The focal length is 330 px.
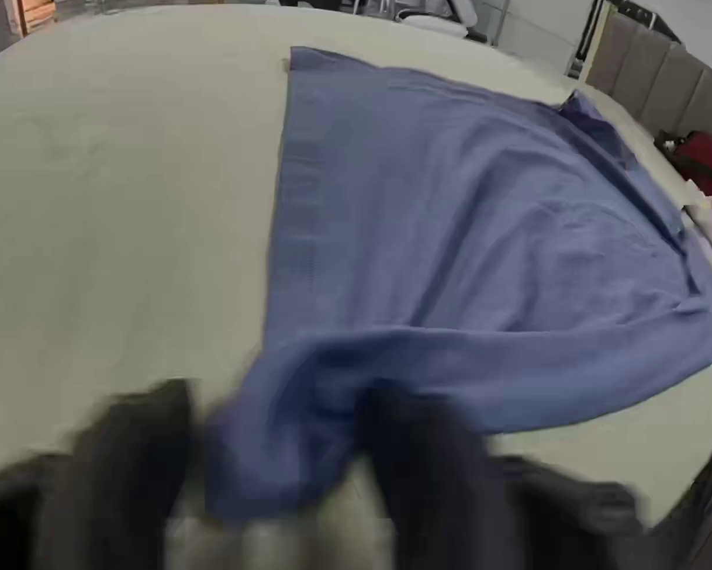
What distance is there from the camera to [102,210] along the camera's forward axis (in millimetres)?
145

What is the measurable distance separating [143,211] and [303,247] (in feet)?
0.30

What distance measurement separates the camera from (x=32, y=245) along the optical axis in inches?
4.67

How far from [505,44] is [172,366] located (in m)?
3.75

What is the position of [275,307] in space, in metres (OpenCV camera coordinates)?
(-0.034, 0.010, 0.140)

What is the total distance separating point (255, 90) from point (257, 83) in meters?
0.02

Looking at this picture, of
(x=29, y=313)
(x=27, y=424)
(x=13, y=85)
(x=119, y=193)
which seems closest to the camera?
(x=27, y=424)

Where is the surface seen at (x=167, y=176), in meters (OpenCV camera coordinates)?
(-0.115, -0.066, 0.174)

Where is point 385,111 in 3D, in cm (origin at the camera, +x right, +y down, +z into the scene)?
(3.3, -15.9, 28.2)

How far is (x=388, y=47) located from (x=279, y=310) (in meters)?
0.56

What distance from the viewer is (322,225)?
178 mm

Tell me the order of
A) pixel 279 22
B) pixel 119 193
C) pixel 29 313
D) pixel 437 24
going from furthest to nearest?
1. pixel 437 24
2. pixel 279 22
3. pixel 119 193
4. pixel 29 313

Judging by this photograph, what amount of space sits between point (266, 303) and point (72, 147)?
8.18 inches

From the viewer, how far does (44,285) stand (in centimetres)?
11.0

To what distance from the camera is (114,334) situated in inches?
4.37

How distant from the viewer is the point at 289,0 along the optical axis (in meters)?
2.52

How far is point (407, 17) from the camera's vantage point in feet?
6.35

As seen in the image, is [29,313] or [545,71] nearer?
[29,313]

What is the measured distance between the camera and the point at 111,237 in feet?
0.45

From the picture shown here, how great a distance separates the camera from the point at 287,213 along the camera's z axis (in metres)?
0.18

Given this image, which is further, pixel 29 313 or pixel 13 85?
pixel 13 85

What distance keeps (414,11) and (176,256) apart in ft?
9.34

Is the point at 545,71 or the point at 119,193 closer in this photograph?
the point at 119,193
